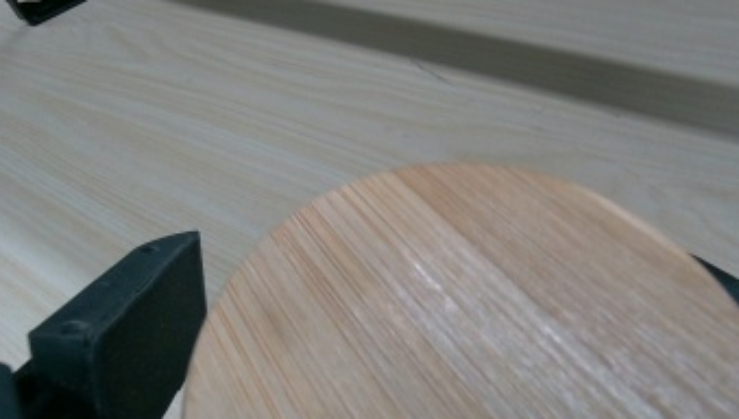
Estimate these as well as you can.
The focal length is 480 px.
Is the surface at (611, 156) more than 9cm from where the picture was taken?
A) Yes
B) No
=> A) Yes
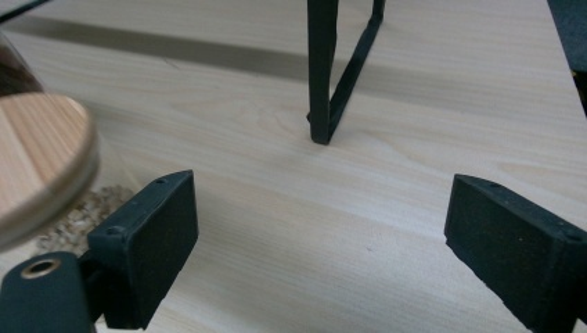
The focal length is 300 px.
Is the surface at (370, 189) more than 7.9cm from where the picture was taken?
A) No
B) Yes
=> B) Yes
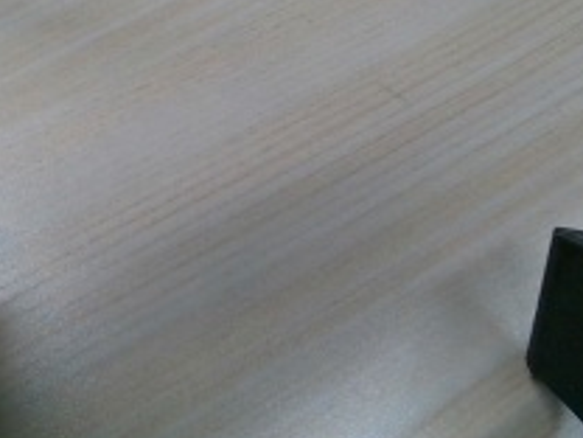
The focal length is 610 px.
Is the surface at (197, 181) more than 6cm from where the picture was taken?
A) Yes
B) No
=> A) Yes
